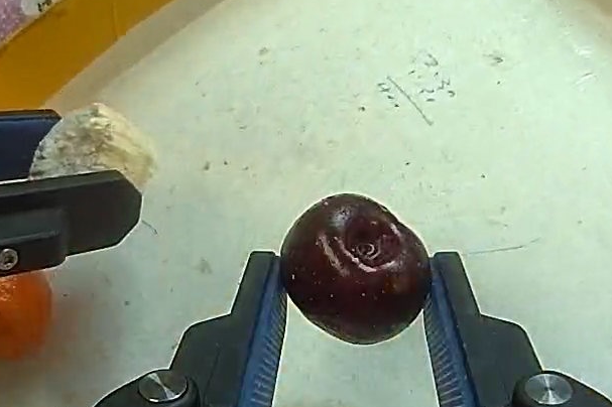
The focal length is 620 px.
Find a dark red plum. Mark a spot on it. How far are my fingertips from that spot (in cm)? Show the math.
Where the fingertips would meet: pixel (352, 282), depth ≈ 12.9 cm
Dark red plum: pixel (358, 266), depth ≈ 10.9 cm
Forward = object depth - fingertip depth = 10.9 - 12.9 = -2.0 cm
Right of the fingertips ≈ 0.1 cm
Down from the fingertips ≈ -0.9 cm
Distance = sqrt(forward^2 + right^2 + down^2) = sqrt((-2.0)^2 + 0.1^2 + (-0.9)^2) = 2.2 cm
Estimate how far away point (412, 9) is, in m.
0.21
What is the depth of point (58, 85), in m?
0.20
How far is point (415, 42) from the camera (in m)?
0.20
